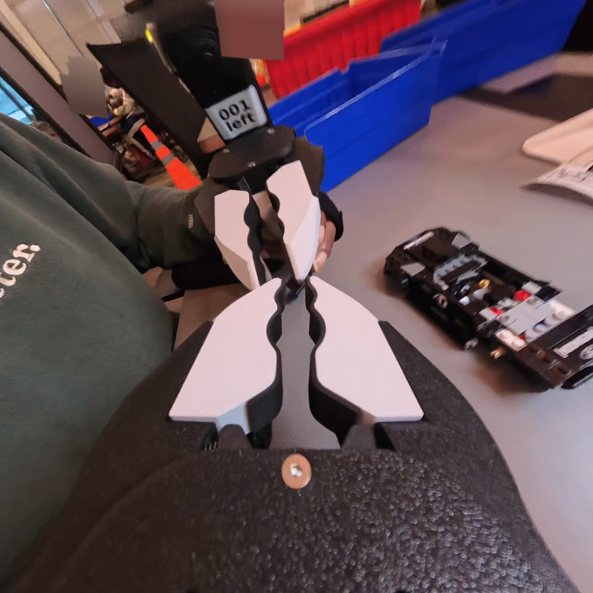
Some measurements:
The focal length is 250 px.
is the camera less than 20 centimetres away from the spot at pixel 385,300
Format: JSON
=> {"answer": false}
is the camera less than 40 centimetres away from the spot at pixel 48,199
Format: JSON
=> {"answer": true}
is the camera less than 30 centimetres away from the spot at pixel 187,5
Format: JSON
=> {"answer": true}
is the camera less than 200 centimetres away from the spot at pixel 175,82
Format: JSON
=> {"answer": true}
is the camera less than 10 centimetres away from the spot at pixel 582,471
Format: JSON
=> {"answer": false}
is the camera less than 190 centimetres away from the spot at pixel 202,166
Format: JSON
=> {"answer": true}
